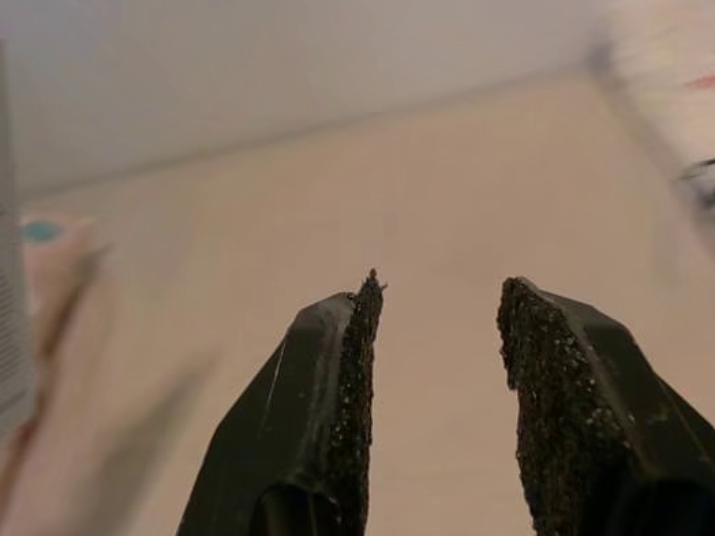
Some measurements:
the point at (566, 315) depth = 7.8 cm
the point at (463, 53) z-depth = 81.2 cm
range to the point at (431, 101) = 83.5 cm
